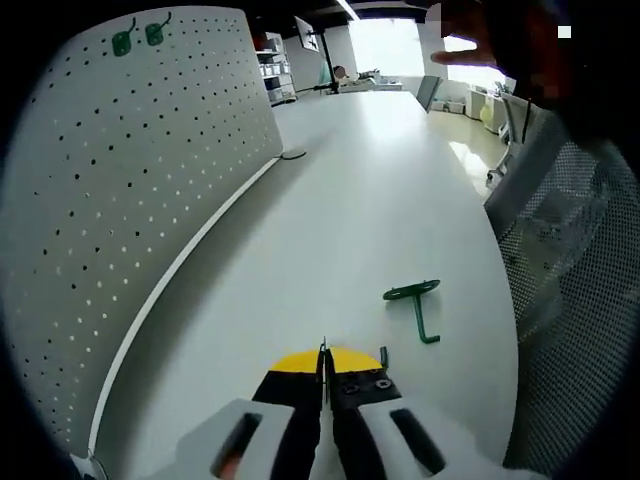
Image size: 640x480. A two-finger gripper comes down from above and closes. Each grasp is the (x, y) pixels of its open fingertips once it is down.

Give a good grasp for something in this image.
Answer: [[389, 277], [431, 317]]

